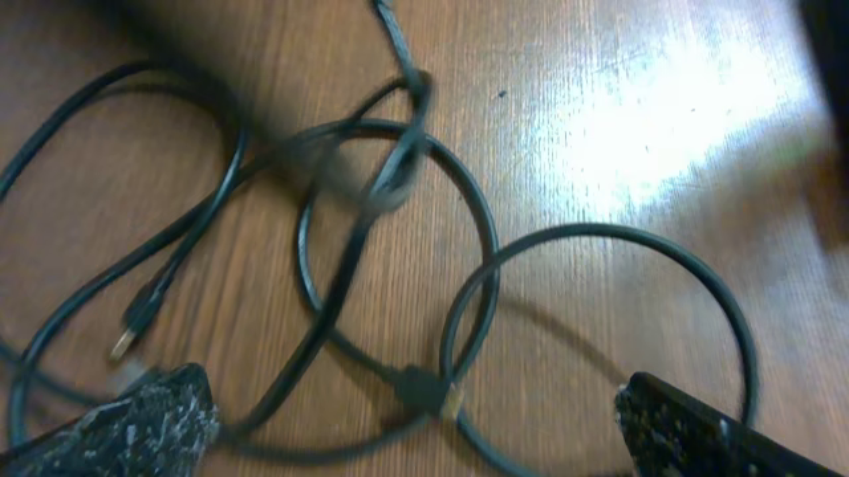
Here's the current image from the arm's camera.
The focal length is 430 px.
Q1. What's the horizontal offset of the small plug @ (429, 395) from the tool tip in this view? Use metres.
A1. Right: 0.002m

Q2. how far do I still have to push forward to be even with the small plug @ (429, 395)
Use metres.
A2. Around 0.066m

